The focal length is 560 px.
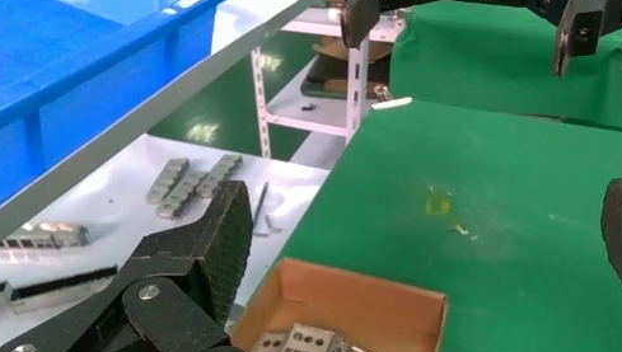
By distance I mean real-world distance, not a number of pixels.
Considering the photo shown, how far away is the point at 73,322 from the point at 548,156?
80.3cm

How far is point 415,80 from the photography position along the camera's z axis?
4.584ft

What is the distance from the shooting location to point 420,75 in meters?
1.395

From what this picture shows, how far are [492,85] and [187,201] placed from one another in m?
0.836

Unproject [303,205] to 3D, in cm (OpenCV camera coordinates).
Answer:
(-0.9, 4.8, 92.9)

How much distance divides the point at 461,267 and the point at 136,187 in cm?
58.6

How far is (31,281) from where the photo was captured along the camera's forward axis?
80.6 centimetres

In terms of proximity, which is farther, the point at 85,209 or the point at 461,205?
the point at 85,209

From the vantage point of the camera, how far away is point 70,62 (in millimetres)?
317

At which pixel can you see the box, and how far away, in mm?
(355,300), 572 mm

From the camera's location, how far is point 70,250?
0.857 metres

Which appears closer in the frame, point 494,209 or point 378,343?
point 378,343

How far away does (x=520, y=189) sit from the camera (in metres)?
0.738

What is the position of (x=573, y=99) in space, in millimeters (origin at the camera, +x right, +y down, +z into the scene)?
(662, -193, 1317)

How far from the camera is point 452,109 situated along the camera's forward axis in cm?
92.9

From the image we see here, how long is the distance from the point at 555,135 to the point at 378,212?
13.97 inches

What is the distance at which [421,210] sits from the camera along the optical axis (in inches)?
28.16

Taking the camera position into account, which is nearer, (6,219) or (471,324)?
(6,219)
